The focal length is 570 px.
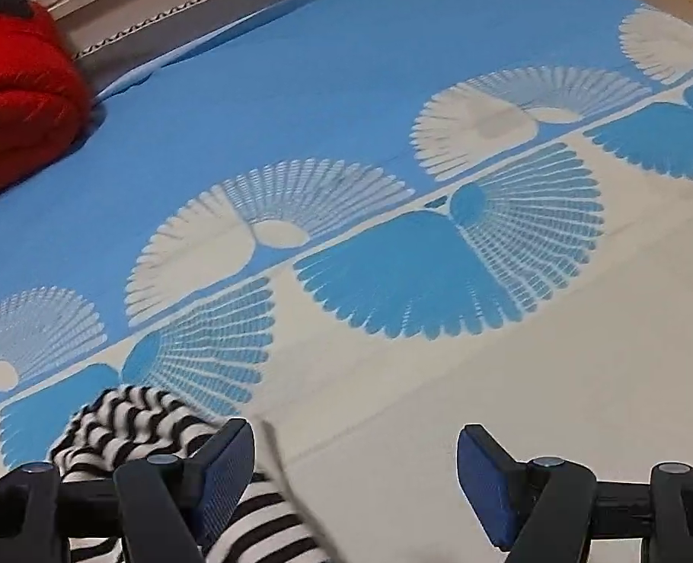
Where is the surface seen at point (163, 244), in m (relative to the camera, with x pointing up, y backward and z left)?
(0.036, -0.535, 0.178)

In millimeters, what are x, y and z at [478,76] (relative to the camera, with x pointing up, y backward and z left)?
(237, -615, -150)

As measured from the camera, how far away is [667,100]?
1.665 ft

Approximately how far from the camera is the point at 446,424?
1.093 feet

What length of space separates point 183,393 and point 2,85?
0.57 metres

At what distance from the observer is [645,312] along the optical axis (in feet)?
1.15

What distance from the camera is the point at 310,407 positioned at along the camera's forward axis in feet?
1.20

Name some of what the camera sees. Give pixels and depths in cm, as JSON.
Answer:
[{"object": "striped garment", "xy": [133, 436], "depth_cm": 32.6}]

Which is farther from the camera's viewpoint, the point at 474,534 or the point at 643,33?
the point at 643,33

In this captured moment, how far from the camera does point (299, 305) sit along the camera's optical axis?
1.422 ft

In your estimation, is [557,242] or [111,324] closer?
[557,242]

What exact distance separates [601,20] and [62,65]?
30.29 inches

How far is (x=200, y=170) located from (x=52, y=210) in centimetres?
21.9

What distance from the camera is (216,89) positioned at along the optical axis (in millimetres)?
764

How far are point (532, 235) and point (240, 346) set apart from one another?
0.24 m

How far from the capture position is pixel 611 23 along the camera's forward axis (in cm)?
63.9

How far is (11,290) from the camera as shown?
22.12 inches

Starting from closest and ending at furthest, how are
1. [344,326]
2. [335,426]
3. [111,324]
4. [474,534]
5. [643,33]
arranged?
[474,534] < [335,426] < [344,326] < [111,324] < [643,33]
